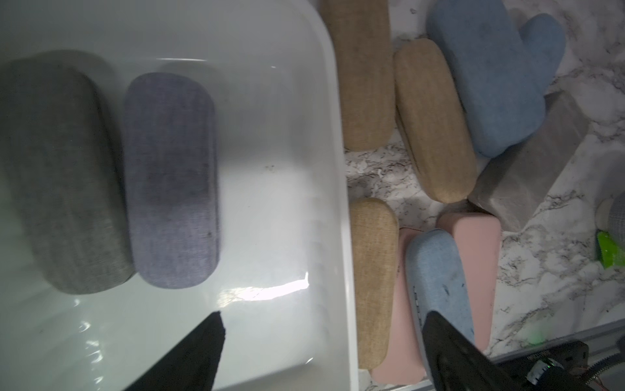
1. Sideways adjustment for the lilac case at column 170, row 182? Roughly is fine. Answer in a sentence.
My estimate is 109 mm to the left.
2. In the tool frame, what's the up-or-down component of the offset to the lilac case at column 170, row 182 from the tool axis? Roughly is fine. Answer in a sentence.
Offset is 25 mm up.
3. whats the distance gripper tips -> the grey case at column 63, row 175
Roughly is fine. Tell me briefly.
My estimate: 192 mm.
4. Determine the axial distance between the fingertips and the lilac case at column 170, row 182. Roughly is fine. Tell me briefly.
86 mm more.
